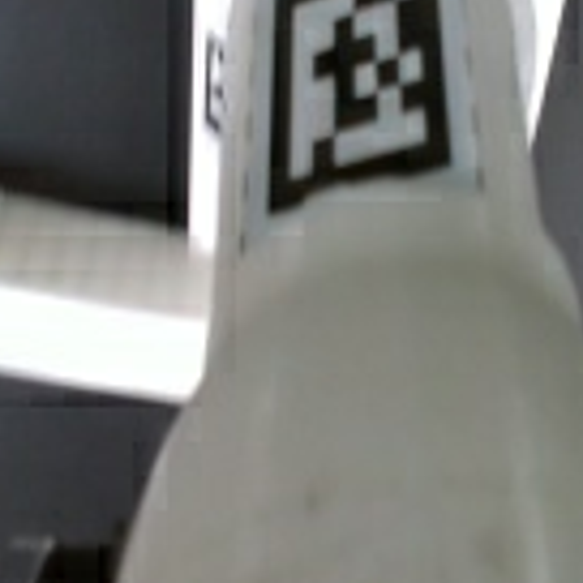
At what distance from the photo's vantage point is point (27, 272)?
0.233 meters

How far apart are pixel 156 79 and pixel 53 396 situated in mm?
86

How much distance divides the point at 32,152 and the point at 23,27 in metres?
0.025

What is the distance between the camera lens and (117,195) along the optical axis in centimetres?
24.1

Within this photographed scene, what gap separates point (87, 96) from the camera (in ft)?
0.754

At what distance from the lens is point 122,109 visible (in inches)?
9.10

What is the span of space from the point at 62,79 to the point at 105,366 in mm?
55

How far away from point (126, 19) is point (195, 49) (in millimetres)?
24

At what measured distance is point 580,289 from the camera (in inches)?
10.06

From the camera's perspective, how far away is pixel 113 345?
233 mm

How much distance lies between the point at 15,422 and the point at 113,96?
0.292ft

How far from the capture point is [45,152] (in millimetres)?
236

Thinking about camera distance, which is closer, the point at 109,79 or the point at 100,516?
the point at 109,79

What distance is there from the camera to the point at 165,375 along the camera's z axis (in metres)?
0.232

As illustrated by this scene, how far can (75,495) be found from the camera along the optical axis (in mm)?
283

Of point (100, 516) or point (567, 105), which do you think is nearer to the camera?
point (567, 105)

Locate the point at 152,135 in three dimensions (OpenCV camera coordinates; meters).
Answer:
(-0.047, -0.030, 0.234)

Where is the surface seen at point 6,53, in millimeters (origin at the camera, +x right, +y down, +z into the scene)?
(-91, -43, 225)

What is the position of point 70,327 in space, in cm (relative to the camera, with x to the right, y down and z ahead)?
(-7.3, 0.7, 23.2)

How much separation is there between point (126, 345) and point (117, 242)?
21 millimetres
